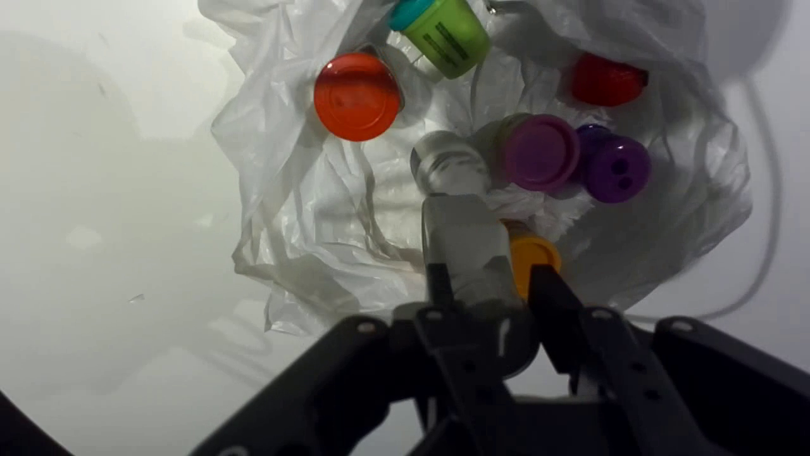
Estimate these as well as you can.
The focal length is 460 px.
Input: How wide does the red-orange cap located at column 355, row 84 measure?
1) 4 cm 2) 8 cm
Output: 1)
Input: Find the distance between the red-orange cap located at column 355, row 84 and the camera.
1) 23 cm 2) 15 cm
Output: 1)
